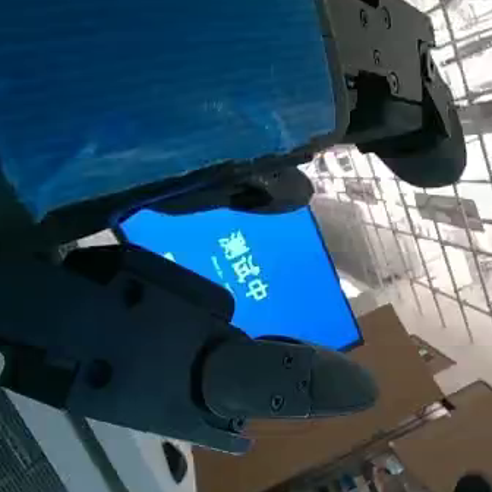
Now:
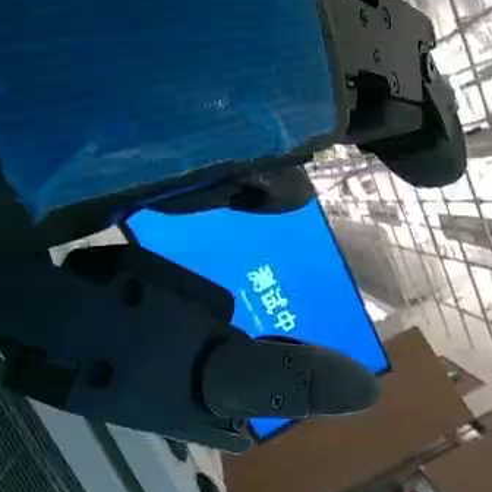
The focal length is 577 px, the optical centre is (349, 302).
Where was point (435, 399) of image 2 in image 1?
[406, 376]
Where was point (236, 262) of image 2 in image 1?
[208, 229]
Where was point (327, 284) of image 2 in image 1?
[301, 255]
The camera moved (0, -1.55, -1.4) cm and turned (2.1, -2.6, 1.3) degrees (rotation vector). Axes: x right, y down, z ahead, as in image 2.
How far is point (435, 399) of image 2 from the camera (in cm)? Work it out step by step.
Match in image 1: (406, 376)
Lens distortion: small
Without the rotation = (406, 376) rotated by (-2.1, 2.6, -1.3) degrees = (435, 396)
Shift in y = 396 - 399 = -3 px, too small to triangulate
Depth by eye ≈ 333.6 cm
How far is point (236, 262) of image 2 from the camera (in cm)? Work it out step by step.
Match in image 1: (208, 229)
Lens distortion: small
Without the rotation = (208, 229) rotated by (-2.1, 2.6, -1.3) degrees = (235, 254)
Shift in y = 254 - 262 = -8 px, too small to triangulate
Depth by eye ≈ 113.4 cm
